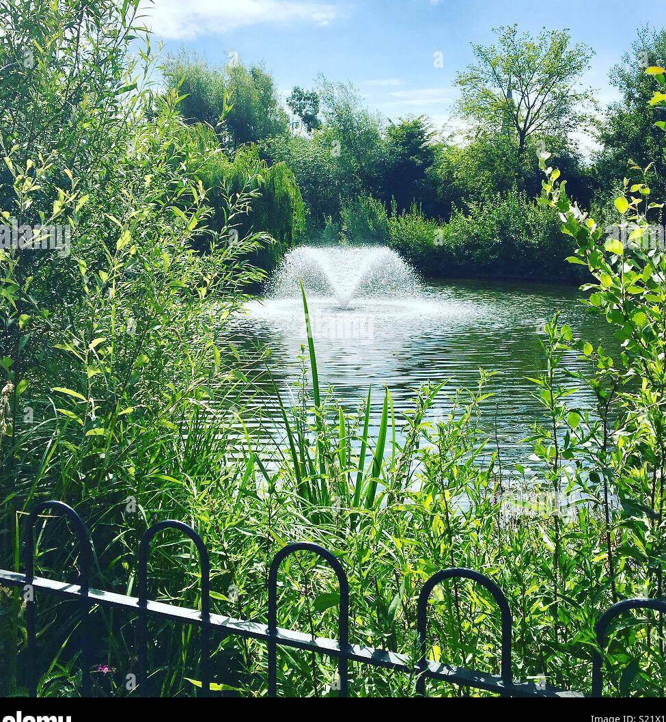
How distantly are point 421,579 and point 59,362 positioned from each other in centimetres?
140

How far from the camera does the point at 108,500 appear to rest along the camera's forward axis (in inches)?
92.6

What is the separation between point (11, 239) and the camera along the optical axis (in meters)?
2.27

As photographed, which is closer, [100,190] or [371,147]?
[100,190]

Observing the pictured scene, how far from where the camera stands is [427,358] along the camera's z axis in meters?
11.9

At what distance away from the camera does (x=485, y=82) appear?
3848 cm

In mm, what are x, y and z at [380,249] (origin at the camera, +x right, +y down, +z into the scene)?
(2142, -5005, 32944)

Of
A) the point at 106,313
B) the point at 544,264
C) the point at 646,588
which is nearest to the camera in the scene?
the point at 646,588

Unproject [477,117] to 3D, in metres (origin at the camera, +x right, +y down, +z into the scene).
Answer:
(7.64, -12.87, 38.93)

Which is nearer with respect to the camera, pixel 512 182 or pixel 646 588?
pixel 646 588

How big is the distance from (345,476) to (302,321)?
13.4 m

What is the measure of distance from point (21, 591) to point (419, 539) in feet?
3.74

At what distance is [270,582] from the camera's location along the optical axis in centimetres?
163

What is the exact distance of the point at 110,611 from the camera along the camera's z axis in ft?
7.37

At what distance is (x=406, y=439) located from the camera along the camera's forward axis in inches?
101

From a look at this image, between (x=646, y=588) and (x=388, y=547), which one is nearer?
(x=646, y=588)

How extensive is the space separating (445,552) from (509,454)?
4581 millimetres

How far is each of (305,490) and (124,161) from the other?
1433 mm

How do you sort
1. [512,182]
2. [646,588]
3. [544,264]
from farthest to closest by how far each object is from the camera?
1. [512,182]
2. [544,264]
3. [646,588]

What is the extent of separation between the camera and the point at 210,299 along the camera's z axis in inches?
114

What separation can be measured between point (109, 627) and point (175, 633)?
196mm

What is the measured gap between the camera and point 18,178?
2169mm

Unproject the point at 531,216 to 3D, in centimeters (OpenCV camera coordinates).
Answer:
(771, -563, 2860)
